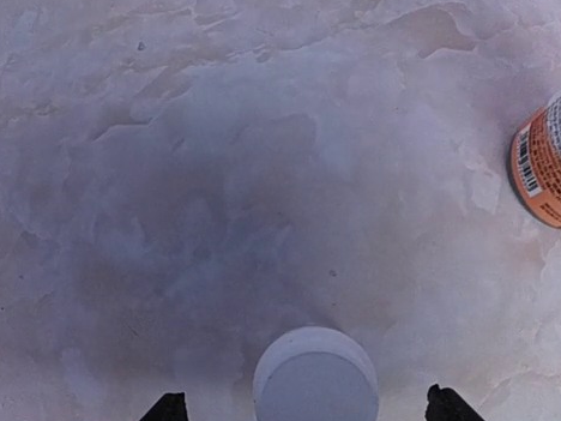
How far is point (132,362) from where the picture was taken?
Options: 0.376 m | 0.598 m | 0.237 m | 0.149 m
Answer: 0.149 m
Give me the range from the camera to point (136,224).
Options: 0.265 m | 0.161 m
Answer: 0.161 m
Estimate the true distance between point (291,184) and point (94,307).
Options: 0.199 m | 0.093 m | 0.043 m
Answer: 0.093 m
Depth to point (94,307), please.
Options: 0.154 m | 0.271 m
Answer: 0.154 m
Can you tell how far point (291,184) is from the camera?
Options: 0.017 m | 0.036 m | 0.162 m | 0.077 m
Answer: 0.162 m
Estimate the distance between the camera and point (351,79).
Options: 0.172 m | 0.108 m
Answer: 0.172 m
